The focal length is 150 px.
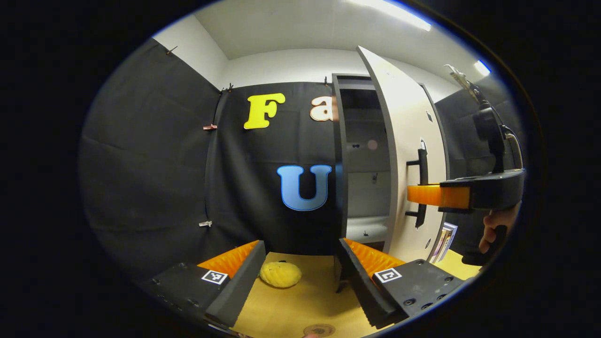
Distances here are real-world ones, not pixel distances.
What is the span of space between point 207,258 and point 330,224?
2.958 feet

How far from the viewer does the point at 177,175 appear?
65.8cm

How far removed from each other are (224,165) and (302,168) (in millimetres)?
537

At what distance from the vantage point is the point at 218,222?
0.906 m

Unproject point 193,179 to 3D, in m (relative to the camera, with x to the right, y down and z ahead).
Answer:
(-0.666, 0.062, 0.783)

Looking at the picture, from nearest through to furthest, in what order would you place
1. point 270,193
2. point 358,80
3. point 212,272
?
1. point 212,272
2. point 358,80
3. point 270,193

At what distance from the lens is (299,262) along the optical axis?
2.442 feet

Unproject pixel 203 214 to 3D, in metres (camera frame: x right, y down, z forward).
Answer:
(-0.639, 0.330, 0.823)

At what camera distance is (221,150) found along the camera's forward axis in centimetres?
95.1

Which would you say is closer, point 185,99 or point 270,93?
point 185,99

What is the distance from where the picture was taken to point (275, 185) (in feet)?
2.972

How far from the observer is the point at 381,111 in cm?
67.8

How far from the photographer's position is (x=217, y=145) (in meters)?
0.950

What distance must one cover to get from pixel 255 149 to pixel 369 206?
775mm

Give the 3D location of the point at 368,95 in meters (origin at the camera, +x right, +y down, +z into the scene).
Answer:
(0.292, -0.358, 0.501)

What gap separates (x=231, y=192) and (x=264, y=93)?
851 millimetres

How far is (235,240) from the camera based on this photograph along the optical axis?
90.7 cm

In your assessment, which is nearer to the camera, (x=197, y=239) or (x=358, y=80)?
(x=358, y=80)

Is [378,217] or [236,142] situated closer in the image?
[378,217]

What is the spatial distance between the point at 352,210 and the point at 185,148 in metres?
1.031

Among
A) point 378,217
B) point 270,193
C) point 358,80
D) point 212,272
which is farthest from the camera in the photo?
point 270,193

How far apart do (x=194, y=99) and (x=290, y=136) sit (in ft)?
2.488

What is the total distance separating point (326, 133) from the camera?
903 mm
